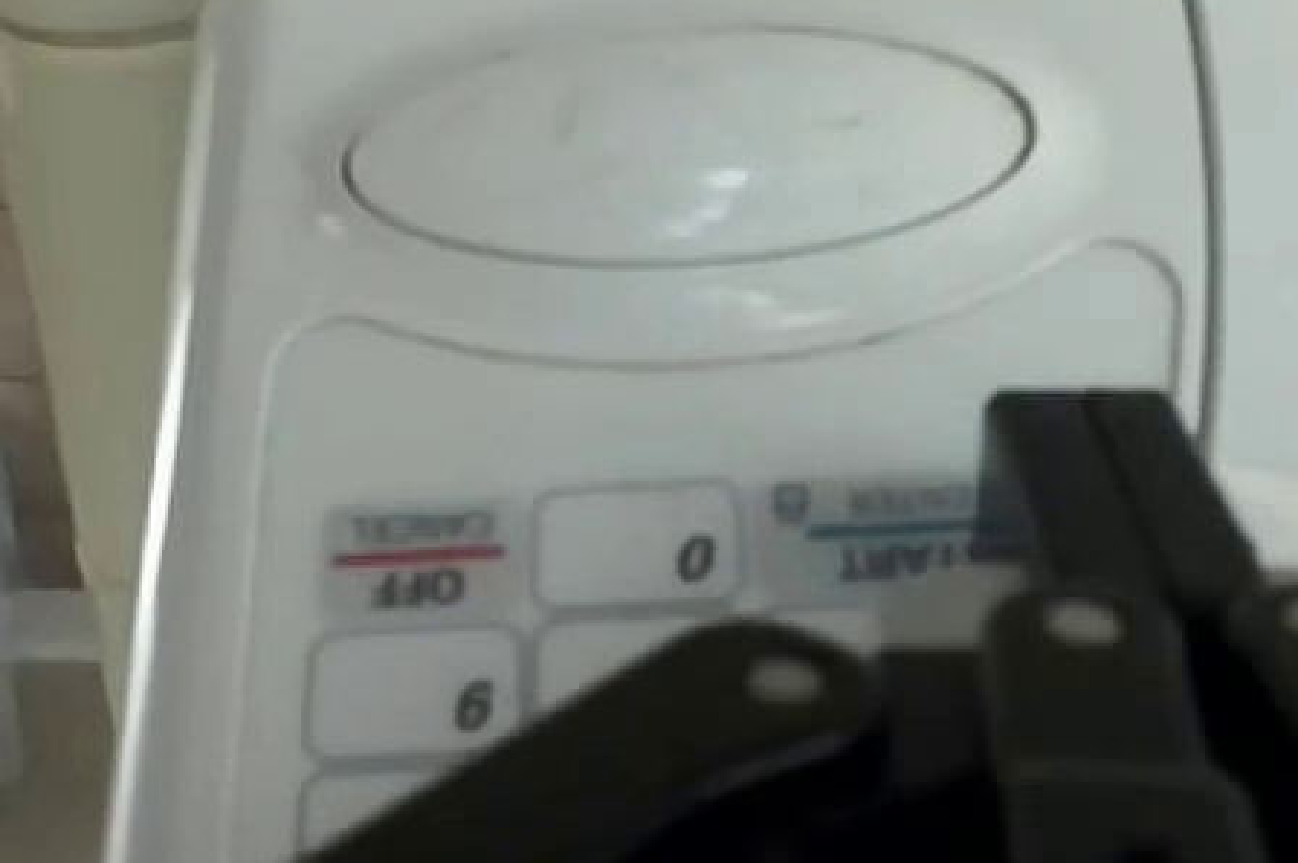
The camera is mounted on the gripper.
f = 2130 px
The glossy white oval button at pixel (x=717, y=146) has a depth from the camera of 19.8 centimetres.
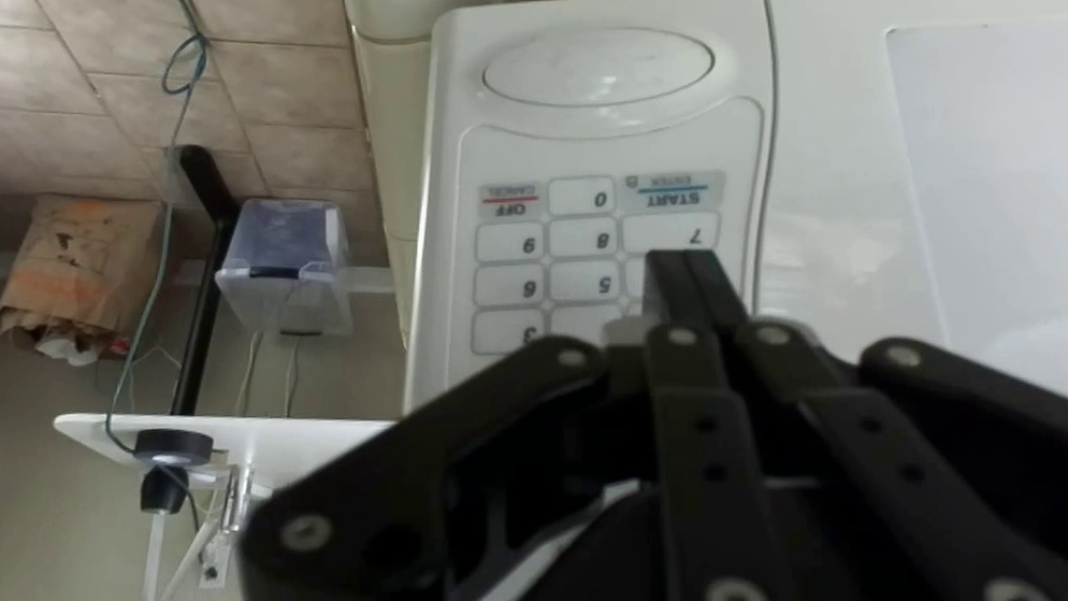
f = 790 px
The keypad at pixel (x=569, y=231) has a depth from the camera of 19.9 centimetres.
